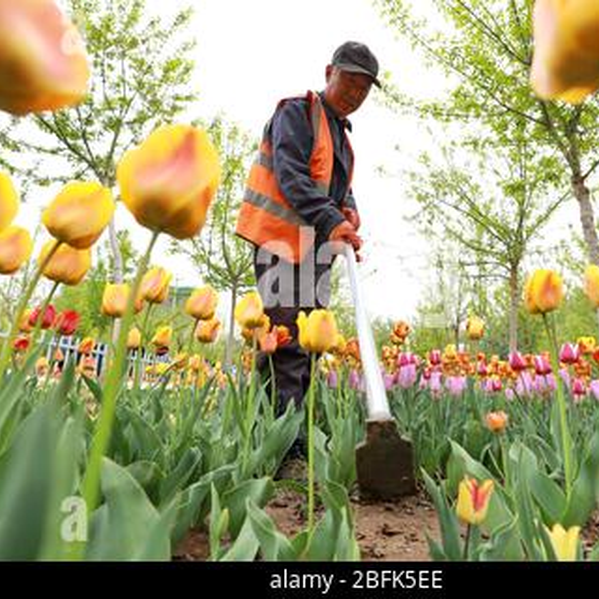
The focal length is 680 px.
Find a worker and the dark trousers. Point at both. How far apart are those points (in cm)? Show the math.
Worker: pixel (304, 206), depth ~ 258.5 cm
Dark trousers: pixel (285, 311), depth ~ 272.4 cm
Gap in the image plane ~ 40.7 cm
Depth gap = 272.4 - 258.5 = 13.9 cm
Total distance = sqrt(gap in the image plane**2 + depth gap**2) = sqrt(40.7**2 + 13.9**2) = 43.0 cm
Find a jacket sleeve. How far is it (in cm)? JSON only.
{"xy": [300, 169], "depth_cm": 270.4}
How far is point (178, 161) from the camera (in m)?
0.957
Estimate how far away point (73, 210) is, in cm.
114.8
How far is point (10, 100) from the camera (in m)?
0.896
